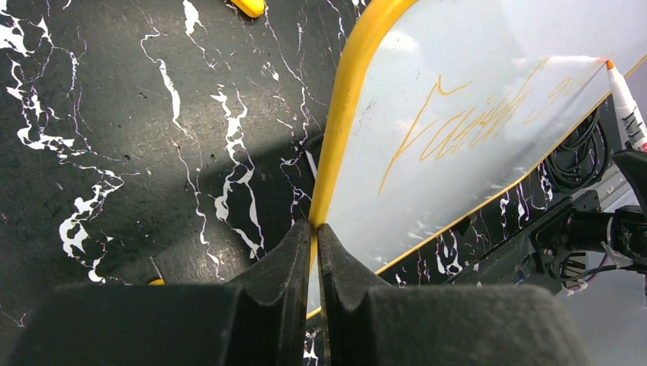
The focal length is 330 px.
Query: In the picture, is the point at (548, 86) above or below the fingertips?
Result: The point at (548, 86) appears above the fingertips in the picture.
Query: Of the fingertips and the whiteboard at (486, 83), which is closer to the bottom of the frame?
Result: The fingertips are closer to the bottom edge than the whiteboard at (486, 83).
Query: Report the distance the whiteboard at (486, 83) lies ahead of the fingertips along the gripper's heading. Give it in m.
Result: About 0.038 m, forward only.
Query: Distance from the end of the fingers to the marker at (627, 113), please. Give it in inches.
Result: Looks like 9.7 in.
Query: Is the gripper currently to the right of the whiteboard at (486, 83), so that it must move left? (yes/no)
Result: no
